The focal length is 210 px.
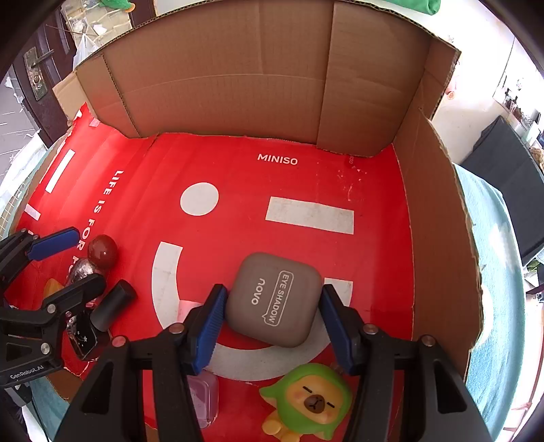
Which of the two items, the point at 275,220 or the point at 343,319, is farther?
the point at 275,220

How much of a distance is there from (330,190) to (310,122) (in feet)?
0.20

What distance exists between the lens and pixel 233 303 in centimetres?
10.5

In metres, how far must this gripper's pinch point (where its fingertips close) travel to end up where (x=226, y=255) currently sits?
0.04

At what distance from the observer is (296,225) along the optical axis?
5.75 inches

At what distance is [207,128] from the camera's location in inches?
7.15

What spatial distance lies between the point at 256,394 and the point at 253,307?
57 millimetres

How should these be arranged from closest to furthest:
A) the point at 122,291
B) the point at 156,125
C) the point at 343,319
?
the point at 343,319 → the point at 122,291 → the point at 156,125

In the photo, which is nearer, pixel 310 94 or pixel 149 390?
pixel 149 390

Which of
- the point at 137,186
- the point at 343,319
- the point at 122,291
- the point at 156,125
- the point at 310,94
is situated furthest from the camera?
the point at 156,125

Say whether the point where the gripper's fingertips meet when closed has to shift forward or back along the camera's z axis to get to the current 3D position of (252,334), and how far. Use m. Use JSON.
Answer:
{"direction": "back", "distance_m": 0.029}

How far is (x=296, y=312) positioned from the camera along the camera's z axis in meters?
0.10

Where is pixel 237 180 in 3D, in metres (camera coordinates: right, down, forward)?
(-0.028, -0.045, 0.163)

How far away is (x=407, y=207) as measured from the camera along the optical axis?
120mm

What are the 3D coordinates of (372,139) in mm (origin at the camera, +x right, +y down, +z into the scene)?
(86, -83, 151)

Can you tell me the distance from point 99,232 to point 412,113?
0.909 ft

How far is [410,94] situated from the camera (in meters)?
0.10

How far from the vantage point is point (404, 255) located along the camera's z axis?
4.35 inches

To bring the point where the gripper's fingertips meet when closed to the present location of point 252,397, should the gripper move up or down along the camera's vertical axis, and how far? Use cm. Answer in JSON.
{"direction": "down", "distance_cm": 5.9}

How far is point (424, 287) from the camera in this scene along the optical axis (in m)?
0.09

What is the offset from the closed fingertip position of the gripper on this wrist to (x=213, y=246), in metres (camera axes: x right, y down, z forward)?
(-0.042, -0.029, 0.009)

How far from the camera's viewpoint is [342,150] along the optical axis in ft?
0.56

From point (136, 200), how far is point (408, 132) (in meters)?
0.23

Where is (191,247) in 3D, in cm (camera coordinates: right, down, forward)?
(-5.6, 0.8, 13.8)

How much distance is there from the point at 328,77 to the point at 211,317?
0.17m

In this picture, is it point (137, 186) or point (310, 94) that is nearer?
point (310, 94)
